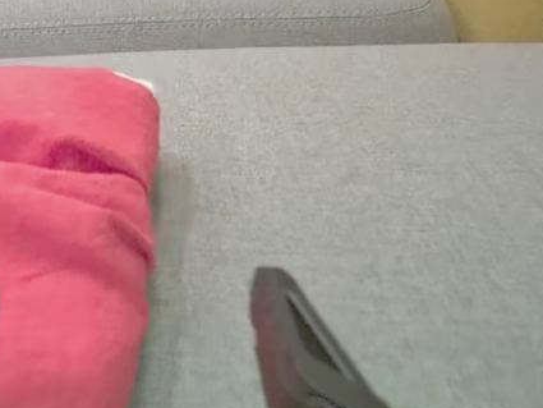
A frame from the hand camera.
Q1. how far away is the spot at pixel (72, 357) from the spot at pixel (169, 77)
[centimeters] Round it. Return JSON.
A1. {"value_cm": 21}

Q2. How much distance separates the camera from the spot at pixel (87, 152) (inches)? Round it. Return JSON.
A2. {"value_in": 7}

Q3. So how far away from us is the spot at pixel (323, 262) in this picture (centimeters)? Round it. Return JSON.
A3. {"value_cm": 21}

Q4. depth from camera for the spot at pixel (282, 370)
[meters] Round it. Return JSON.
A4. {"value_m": 0.09}

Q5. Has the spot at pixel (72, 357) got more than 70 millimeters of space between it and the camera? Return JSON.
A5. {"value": true}

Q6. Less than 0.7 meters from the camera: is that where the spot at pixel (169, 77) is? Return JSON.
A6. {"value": true}

